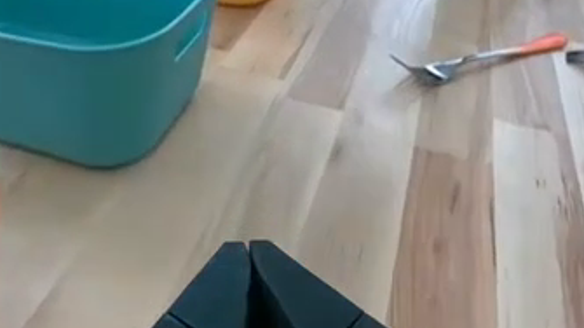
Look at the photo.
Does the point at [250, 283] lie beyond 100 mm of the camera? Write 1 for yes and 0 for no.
0

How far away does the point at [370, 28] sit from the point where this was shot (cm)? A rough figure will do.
46

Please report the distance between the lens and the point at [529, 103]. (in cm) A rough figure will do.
39

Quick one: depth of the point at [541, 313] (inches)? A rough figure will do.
10

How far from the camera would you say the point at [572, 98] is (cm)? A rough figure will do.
40

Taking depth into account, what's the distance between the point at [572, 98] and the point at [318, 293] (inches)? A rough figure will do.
15

